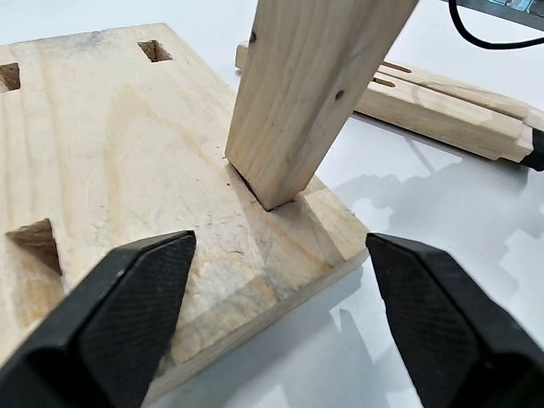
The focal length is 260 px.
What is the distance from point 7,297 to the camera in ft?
0.255

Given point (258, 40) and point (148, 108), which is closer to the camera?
point (258, 40)

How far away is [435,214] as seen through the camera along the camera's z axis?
165mm

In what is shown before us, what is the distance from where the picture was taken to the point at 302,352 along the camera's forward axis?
110 mm

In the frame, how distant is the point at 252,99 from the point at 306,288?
73mm

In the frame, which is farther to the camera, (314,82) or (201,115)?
(201,115)

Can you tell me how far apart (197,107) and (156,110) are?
0.069 feet

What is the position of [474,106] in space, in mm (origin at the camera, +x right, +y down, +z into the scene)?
(156, -91, 203)

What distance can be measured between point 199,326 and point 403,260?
0.066m

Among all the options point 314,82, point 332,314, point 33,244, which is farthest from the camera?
point 332,314

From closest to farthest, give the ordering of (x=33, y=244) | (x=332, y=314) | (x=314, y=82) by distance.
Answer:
1. (x=314, y=82)
2. (x=33, y=244)
3. (x=332, y=314)

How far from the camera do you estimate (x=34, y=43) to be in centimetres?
16.1

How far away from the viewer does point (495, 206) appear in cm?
17.4

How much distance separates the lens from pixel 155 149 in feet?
0.402

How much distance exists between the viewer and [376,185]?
175mm

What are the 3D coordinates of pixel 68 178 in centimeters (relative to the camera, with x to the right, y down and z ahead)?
(-8.5, -1.8, 10.5)

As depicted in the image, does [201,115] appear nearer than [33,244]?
No

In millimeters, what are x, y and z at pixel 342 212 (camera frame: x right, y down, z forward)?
(29, -5, 115)

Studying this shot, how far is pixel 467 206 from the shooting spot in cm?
17.3

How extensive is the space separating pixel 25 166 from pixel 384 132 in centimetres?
22.6

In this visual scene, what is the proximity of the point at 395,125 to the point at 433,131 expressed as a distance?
29 millimetres

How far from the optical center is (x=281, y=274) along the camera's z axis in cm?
9.6

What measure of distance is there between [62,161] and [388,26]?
129 millimetres
